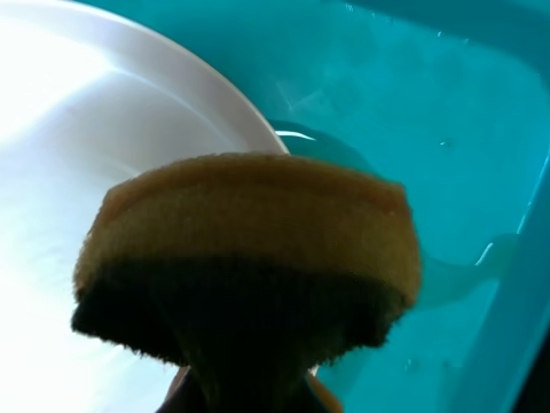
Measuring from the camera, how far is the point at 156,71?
0.118m

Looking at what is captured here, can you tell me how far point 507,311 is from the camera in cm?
16.2

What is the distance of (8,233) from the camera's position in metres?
0.125

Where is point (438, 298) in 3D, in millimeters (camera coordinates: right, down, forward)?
(68, 39, 161)

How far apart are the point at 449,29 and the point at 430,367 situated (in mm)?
138

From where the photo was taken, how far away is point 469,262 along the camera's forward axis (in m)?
0.159

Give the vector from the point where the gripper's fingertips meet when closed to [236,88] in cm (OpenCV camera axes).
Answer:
(-0.4, -7.4, 2.8)

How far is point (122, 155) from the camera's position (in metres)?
0.124

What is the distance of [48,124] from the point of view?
0.119 meters

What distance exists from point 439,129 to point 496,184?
0.111ft

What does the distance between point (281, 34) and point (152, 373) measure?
138mm

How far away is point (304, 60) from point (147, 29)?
0.174 ft

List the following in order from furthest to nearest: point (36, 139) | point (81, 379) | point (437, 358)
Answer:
1. point (437, 358)
2. point (81, 379)
3. point (36, 139)

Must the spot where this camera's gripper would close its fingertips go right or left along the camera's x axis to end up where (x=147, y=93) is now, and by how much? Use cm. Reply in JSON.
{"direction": "left", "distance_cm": 3.4}

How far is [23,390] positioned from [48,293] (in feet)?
0.150

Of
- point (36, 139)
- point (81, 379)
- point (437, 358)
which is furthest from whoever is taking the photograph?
point (437, 358)

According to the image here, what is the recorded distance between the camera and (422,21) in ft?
0.437

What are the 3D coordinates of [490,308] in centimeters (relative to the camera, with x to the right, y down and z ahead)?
(9.1, 4.3, 16.5)

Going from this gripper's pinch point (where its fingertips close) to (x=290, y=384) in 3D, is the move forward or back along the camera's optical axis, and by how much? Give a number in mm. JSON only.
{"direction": "back", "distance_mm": 32}

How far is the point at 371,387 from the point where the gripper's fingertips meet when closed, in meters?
0.099

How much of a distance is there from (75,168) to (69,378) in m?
0.085

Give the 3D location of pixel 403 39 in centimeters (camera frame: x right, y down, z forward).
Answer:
(4.5, -5.9, 13.4)

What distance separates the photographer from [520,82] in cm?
14.4

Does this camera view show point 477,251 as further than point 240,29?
Yes

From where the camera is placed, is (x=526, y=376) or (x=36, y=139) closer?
(x=36, y=139)

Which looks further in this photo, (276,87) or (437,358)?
(437,358)

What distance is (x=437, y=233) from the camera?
154 mm
